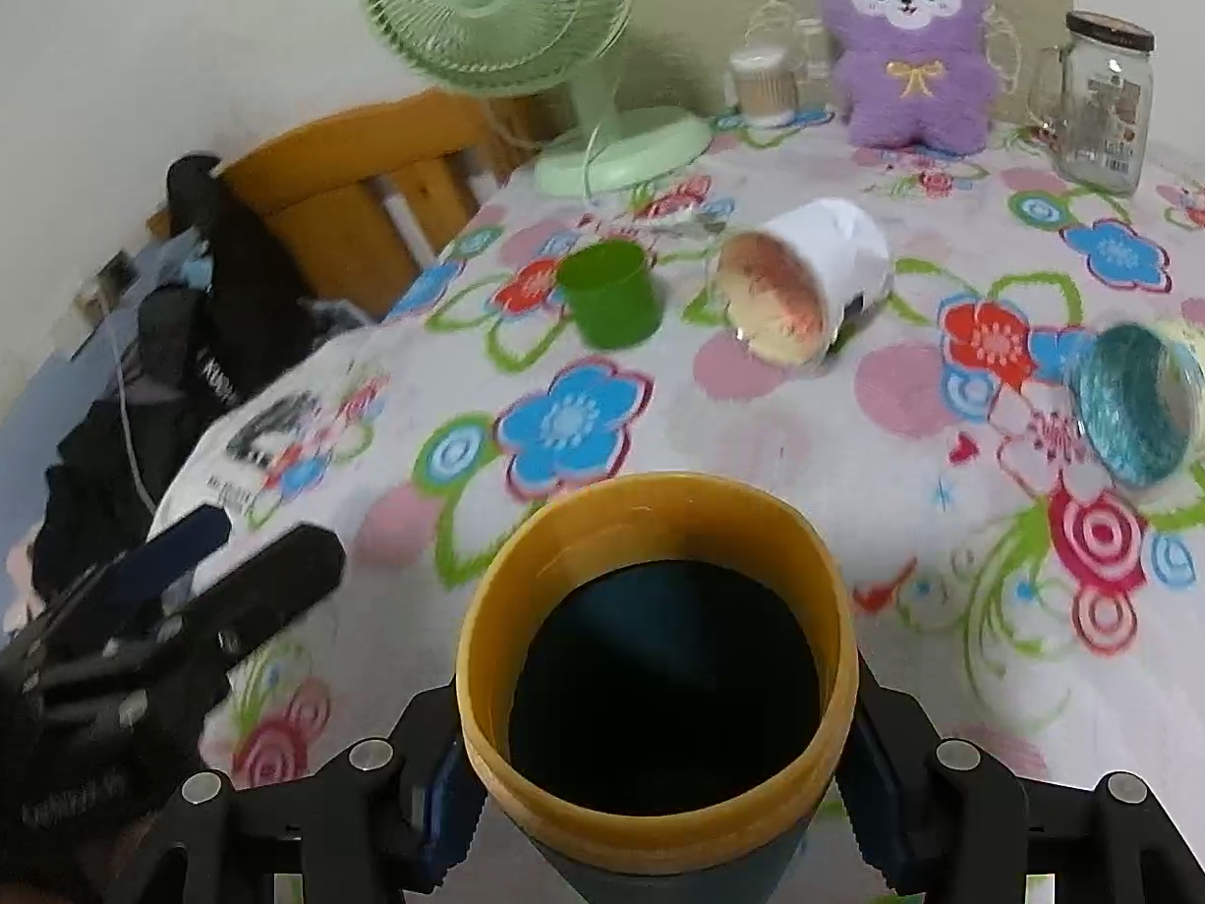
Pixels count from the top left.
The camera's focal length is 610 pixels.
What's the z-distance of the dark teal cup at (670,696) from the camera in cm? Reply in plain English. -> Around 13.2 centimetres.
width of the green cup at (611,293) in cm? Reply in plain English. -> My estimate is 4.8 centimetres.
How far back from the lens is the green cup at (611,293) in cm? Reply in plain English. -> About 30.8 centimetres from the camera.
